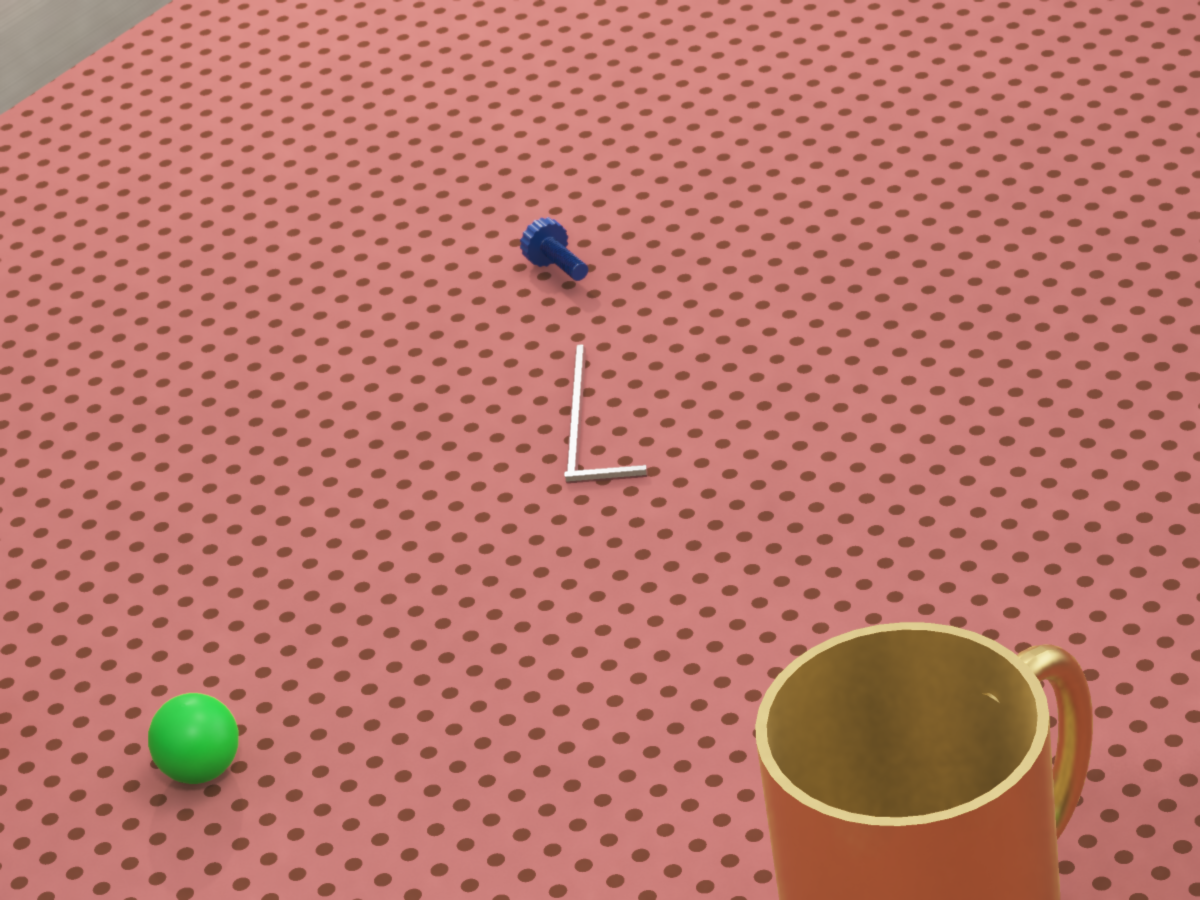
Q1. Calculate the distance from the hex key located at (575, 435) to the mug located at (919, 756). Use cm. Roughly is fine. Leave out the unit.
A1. 28

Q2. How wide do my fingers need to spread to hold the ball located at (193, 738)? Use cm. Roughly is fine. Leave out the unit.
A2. 3

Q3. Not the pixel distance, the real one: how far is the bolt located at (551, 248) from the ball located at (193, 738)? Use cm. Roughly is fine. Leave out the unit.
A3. 30

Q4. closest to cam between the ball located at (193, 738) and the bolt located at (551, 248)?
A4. ball

